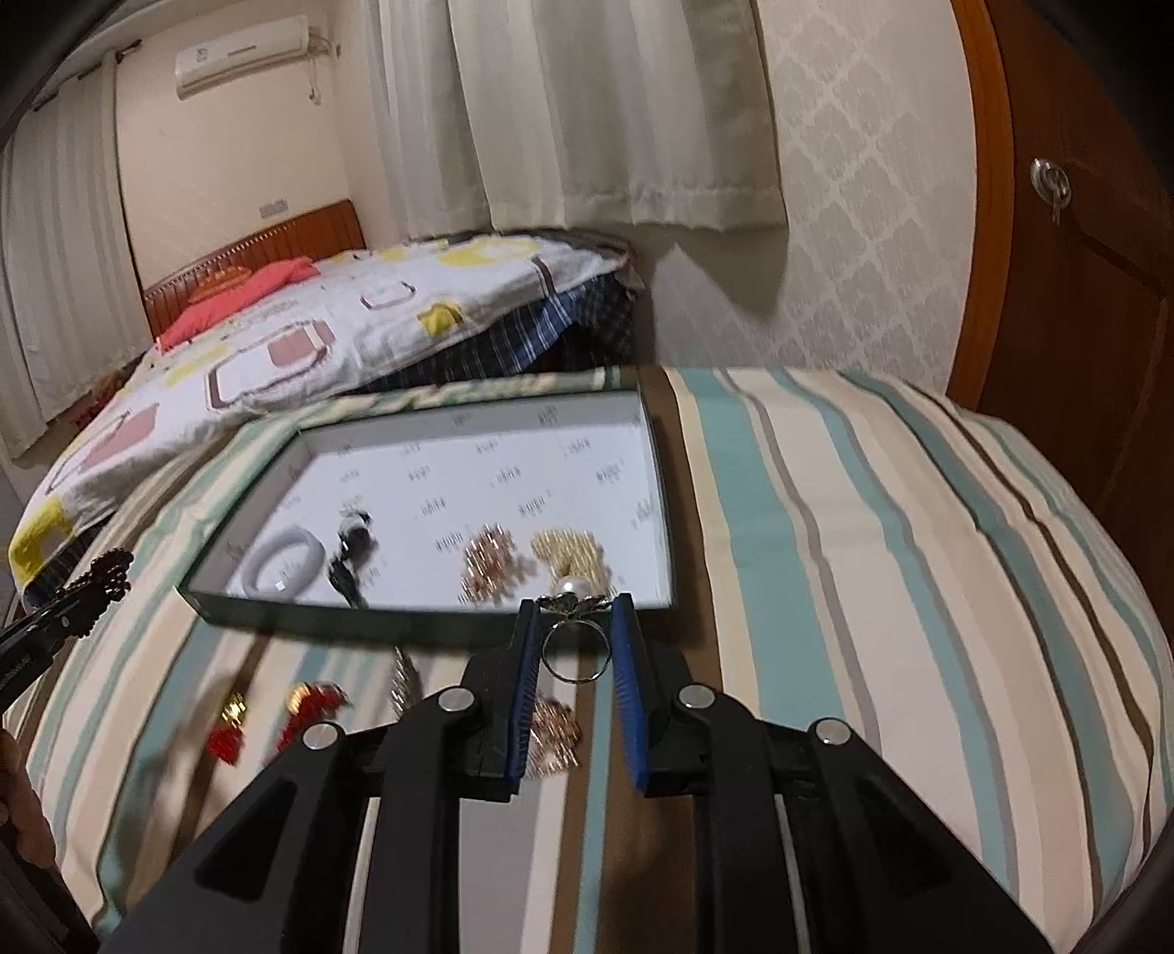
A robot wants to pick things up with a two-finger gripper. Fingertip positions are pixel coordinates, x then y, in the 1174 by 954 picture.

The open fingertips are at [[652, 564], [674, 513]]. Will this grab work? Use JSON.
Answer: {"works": false, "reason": "finger_hits_object"}

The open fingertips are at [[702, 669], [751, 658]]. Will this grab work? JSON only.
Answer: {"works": false, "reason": "misses"}

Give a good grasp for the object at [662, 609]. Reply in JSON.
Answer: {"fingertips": [[638, 512], [681, 512]]}

